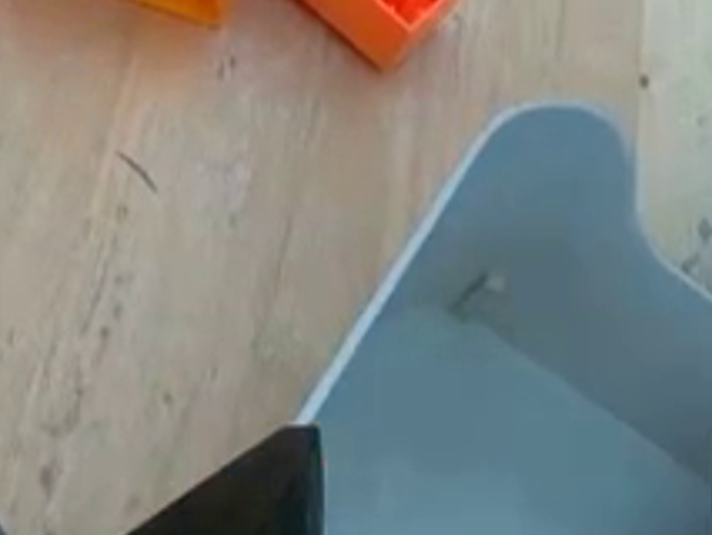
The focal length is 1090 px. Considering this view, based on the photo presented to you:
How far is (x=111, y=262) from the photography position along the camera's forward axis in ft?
0.804

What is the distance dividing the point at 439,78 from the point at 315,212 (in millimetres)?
58

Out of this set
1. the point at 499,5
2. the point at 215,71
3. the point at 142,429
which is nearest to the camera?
the point at 142,429

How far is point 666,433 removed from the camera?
0.262m

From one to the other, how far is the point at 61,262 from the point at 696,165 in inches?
7.13

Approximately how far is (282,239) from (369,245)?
2.2cm

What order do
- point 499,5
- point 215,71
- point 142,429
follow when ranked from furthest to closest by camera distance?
point 499,5 → point 215,71 → point 142,429

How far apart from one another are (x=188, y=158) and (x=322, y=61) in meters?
0.048

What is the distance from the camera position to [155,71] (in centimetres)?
26.8

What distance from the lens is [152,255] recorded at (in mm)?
249

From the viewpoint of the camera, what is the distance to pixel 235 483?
0.294ft

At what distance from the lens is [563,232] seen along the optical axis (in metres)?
0.226

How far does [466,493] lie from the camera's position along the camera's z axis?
24.8cm

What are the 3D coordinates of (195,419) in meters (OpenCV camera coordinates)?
(-0.034, 0.033, 0.236)

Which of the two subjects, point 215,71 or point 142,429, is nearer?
point 142,429

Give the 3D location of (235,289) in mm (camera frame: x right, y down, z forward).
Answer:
(-27, 5, 251)

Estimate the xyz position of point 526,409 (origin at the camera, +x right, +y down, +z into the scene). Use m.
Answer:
(0.042, 0.034, 0.260)

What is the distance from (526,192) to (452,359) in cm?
5.8

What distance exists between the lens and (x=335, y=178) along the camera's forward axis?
272 mm

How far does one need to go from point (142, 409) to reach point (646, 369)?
0.114 meters

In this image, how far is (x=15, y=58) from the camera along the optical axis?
25.8 cm
